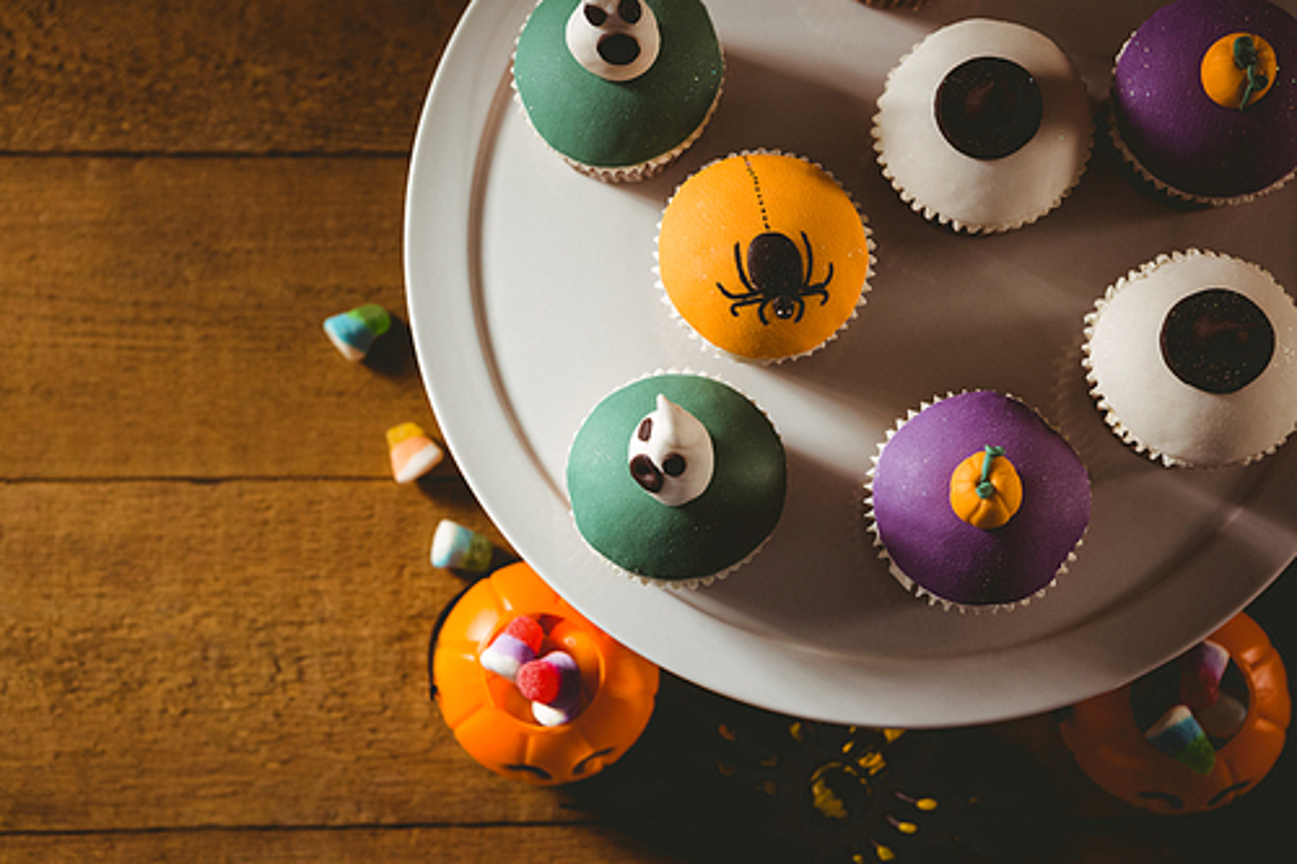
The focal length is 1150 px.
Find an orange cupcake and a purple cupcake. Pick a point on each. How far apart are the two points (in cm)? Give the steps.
Orange cupcake: at (763, 255), depth ~ 34.1 cm
Purple cupcake: at (976, 502), depth ~ 33.0 cm
Difference across the image ~ 9.4 cm
Depth difference = 34.1 - 33.0 = 1.1 cm
Total distance = sqrt(difference across the image**2 + depth difference**2) = sqrt(9.4**2 + 1.1**2) = 9.5 cm
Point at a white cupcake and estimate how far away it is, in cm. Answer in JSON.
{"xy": [984, 125], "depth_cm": 34.8}
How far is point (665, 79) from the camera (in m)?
0.356
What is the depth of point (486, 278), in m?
0.396
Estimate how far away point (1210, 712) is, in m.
0.447
